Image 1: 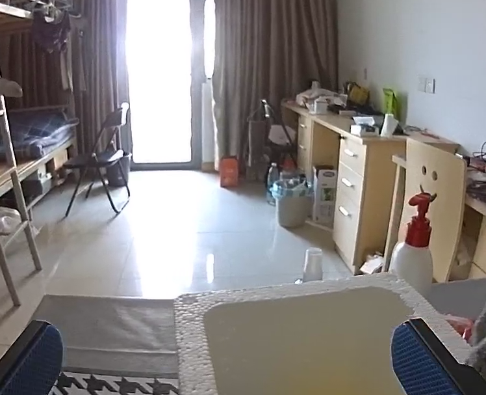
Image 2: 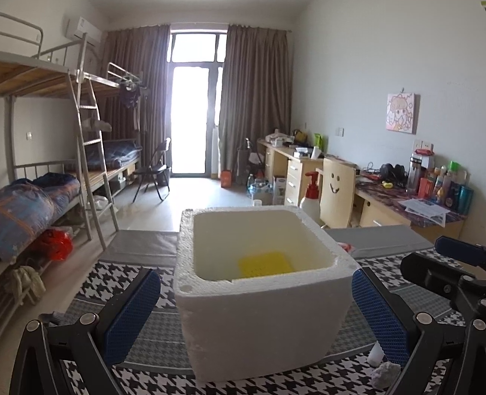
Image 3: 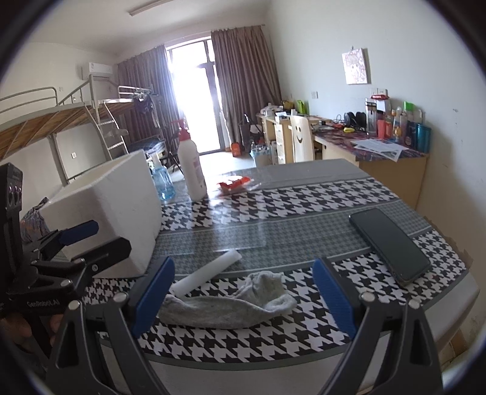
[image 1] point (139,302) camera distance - 1.7ft
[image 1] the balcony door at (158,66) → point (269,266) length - 7.8ft
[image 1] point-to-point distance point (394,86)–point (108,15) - 8.3ft
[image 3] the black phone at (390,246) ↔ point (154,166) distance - 1.7ft
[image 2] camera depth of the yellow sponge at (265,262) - 1.1ft
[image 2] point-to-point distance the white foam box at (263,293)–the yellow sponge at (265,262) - 0.5ft
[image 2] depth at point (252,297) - 0.5ft
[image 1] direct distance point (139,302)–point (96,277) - 5.2ft
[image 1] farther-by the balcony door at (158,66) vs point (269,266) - 4.7ft
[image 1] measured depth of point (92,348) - 1.4ft
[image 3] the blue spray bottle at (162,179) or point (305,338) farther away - the blue spray bottle at (162,179)
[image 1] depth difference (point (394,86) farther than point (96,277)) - 2.0ft
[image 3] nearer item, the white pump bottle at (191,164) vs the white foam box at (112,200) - the white foam box
